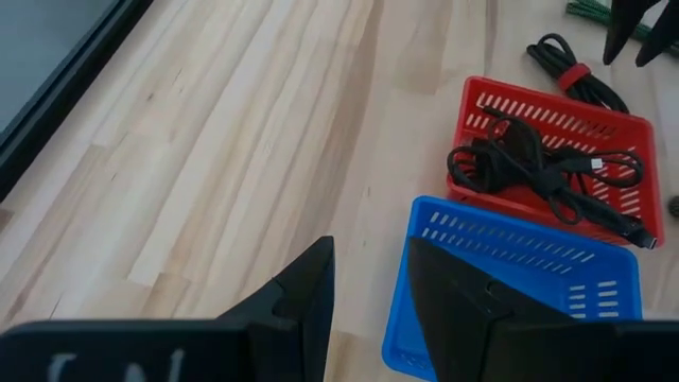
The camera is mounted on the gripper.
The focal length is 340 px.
Prompt: If a marble started at the blue basket at pixel (576, 272) and rolled straight toward the right edge of the photo, would it cross the photo's centre line? Return JSON.
Response: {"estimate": "no"}

Prompt: If the blue basket at pixel (576, 272) had to be moved to sit on the centre marker, should it go right or left? Return JSON.
Response: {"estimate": "left"}

